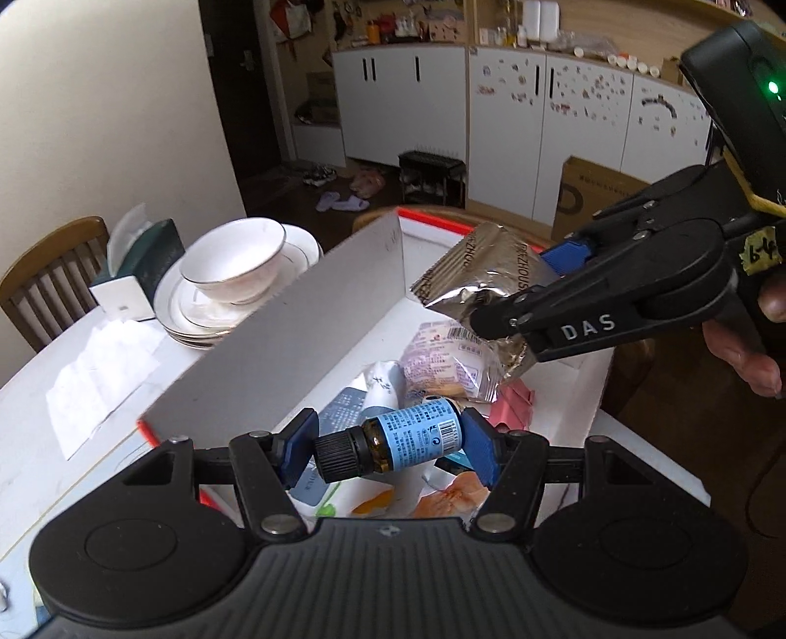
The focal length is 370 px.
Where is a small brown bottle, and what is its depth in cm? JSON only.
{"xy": [397, 440], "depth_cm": 13.4}
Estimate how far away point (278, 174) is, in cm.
278.3
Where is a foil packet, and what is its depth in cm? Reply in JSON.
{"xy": [492, 265], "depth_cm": 19.9}
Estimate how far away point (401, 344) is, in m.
0.358
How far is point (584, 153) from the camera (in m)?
1.392
